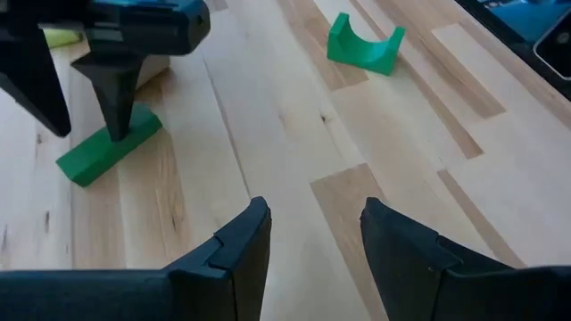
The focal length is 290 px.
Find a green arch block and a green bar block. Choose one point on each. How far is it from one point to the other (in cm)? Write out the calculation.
Green arch block: at (371, 56), depth ≈ 25.6 cm
Green bar block: at (94, 156), depth ≈ 21.0 cm
Offset across the image ≈ 23.4 cm
Depth offset = 25.6 - 21.0 = 4.6 cm
Straight-line distance = √(offset across the image² + depth offset²) = √(23.4² + 4.6²) = 23.8 cm
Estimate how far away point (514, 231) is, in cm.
18.7
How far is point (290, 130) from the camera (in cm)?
23.1
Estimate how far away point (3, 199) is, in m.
0.208
